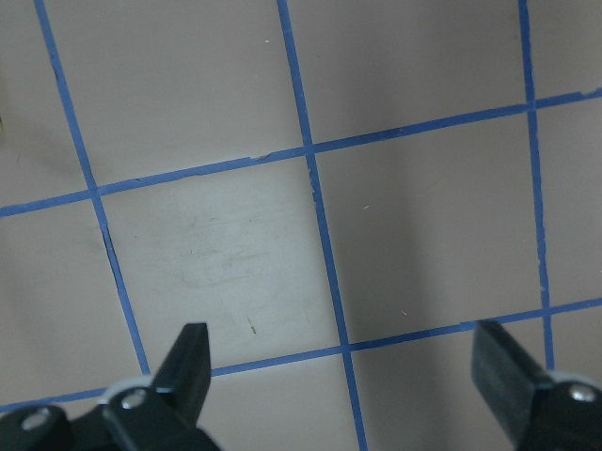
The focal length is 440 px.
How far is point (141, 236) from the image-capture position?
492 millimetres

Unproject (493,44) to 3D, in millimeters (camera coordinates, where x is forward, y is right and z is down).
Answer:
(450, 189, -185)

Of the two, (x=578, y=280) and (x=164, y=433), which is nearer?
(x=164, y=433)

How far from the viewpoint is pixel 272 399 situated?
0.540 meters

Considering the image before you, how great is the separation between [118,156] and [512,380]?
454 mm

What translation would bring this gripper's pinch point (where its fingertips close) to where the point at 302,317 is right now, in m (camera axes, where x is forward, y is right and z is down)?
(0.357, -0.019, 0.071)

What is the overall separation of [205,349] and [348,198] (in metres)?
0.361

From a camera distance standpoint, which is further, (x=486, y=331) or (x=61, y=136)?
(x=61, y=136)

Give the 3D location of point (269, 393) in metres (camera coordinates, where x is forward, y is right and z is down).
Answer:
(0.538, -0.048, 0.207)

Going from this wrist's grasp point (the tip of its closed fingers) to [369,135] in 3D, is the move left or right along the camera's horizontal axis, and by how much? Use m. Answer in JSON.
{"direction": "right", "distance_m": 0.053}

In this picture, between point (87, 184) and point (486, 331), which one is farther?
point (87, 184)

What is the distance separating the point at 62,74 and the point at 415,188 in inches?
15.33

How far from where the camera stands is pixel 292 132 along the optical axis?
0.468m

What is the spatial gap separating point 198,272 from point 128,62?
235 millimetres

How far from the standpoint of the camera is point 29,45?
0.445 metres

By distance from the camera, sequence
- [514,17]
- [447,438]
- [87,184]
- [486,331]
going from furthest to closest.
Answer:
[447,438]
[87,184]
[514,17]
[486,331]

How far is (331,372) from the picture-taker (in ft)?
1.748

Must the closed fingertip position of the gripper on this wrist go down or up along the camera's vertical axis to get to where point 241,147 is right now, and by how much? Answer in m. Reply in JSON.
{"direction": "up", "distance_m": 0.120}

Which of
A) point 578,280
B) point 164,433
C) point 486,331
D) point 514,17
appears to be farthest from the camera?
point 578,280

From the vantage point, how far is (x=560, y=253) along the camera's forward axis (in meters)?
0.502

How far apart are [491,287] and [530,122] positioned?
0.617 feet

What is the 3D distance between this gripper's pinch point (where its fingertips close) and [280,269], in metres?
0.346

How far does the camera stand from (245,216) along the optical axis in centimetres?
48.8

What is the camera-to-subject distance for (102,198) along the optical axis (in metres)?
0.481

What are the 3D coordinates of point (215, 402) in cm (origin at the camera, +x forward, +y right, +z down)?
(54.0, -11.4, 22.0)

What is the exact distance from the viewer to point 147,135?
46.7 centimetres

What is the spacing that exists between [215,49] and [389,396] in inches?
17.55
